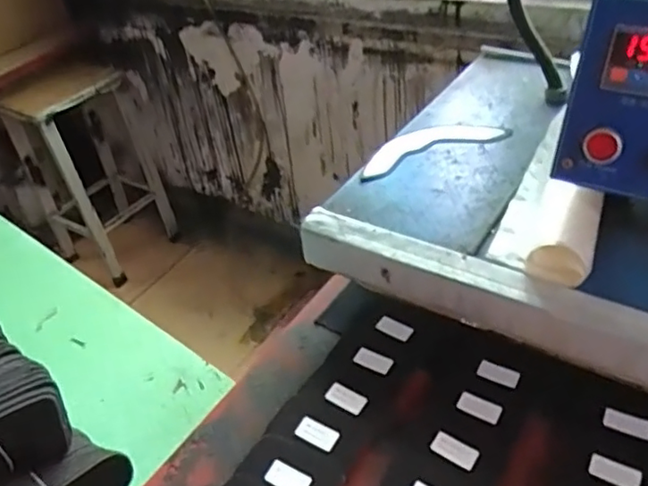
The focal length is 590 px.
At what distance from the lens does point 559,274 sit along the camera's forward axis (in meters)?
0.522

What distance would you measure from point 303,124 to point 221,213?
53.5 centimetres

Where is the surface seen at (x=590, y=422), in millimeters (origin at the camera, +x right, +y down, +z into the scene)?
(250, 168, 555)

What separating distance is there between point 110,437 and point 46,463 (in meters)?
0.123

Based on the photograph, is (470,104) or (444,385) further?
(470,104)

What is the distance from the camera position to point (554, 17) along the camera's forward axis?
1141 millimetres

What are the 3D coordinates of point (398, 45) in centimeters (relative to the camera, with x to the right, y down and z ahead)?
(17.0, -45.4, 135.6)

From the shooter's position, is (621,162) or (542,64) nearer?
(621,162)

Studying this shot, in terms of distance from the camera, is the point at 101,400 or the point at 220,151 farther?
the point at 220,151

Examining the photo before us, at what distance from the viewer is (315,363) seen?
2.118 ft

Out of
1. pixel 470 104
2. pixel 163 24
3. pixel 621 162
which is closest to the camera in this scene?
pixel 621 162

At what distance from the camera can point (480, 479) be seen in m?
0.521

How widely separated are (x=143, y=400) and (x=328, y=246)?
12.48 inches

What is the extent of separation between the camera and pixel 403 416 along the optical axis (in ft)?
1.882

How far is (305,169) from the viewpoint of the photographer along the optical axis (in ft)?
6.025

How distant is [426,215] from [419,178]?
7.4cm

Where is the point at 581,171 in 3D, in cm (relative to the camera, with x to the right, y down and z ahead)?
(22.0, -6.1, 50.5)

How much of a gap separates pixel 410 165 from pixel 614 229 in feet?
0.789

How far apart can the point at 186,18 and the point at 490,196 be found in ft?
4.245

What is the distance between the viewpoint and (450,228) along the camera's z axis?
616 mm

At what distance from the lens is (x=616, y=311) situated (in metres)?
0.486

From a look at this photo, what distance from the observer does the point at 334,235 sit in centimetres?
61.8

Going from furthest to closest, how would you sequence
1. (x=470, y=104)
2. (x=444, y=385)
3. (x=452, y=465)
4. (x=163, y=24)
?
(x=163, y=24) > (x=470, y=104) > (x=444, y=385) > (x=452, y=465)
